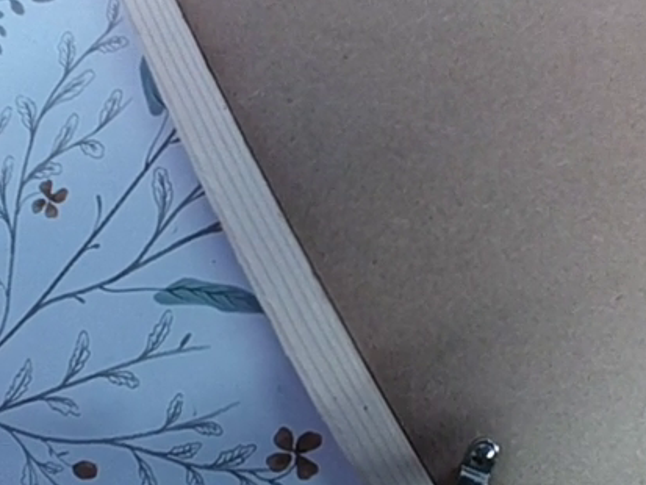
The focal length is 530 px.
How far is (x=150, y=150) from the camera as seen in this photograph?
149 mm

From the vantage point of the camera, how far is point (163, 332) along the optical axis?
140mm

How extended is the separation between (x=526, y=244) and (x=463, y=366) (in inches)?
1.37

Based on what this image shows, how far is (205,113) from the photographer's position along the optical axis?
0.138 m

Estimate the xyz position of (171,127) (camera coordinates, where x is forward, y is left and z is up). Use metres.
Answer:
(0.150, 0.045, 0.034)

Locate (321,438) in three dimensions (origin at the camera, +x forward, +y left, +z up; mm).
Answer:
(133, 1, -51)

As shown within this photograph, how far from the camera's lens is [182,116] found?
139 millimetres

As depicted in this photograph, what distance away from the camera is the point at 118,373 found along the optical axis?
0.456 feet

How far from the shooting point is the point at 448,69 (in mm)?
138

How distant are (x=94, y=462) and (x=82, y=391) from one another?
2.0cm

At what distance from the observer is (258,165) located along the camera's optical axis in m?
0.136

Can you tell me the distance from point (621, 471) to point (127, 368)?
138 millimetres

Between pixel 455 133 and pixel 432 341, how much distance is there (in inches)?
2.13

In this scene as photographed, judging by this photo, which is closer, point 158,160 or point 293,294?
point 293,294

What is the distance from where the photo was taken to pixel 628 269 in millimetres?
125
